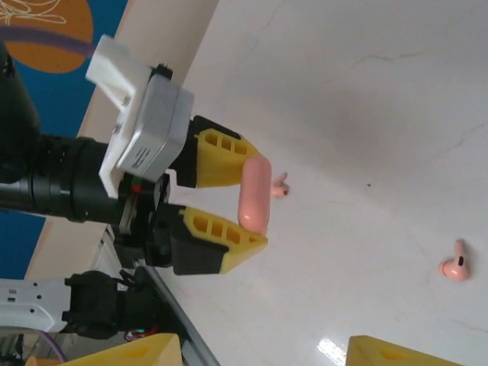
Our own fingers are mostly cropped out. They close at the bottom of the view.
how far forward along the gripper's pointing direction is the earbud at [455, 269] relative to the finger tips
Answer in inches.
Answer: About 6.5 in
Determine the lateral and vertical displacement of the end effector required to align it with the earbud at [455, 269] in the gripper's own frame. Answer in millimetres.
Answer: 149 mm to the right, 86 mm down
